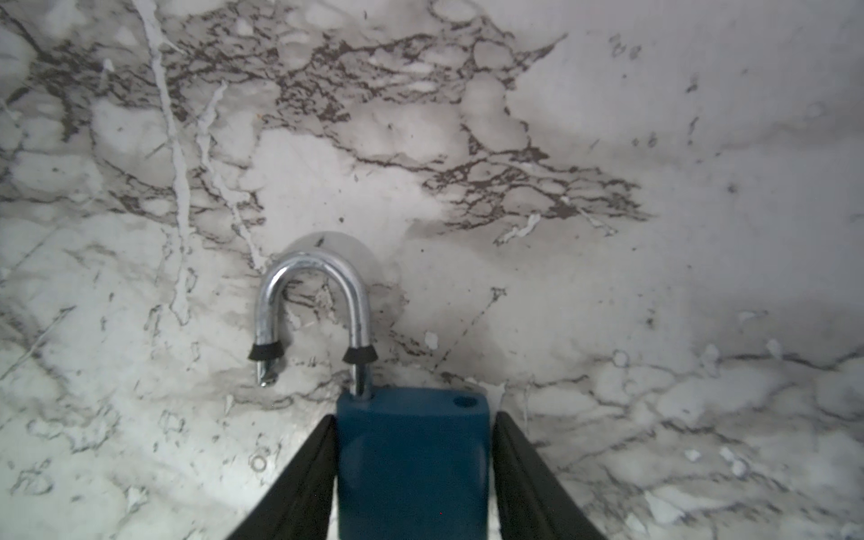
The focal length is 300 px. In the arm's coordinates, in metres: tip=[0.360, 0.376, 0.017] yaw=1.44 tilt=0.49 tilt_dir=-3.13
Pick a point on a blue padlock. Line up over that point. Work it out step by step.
Blue padlock: pixel (411, 467)
Where the gripper would land: (416, 431)
Error right in the image ≈ -0.001 m
Error up in the image ≈ -0.003 m
Image right, in the arm's axes = (cos(yaw), sin(yaw)) = (cos(1.44), sin(1.44)) = (0.130, 0.991)
Image up, in the arm's axes = (-sin(yaw), cos(yaw)) = (-0.991, 0.130)
Move = error right · image right + error up · image up = -0.001 · (0.130, 0.991) + (-0.003) · (-0.991, 0.130) = (0.003, -0.001) m
Target = tip + move = (0.360, 0.376) + (0.003, -0.001) = (0.363, 0.375) m
Length of the move = √(0.003² + (-0.001)²) = 0.003 m
Lined up already (within 0.02 m)? 0.003 < 0.02, so yes
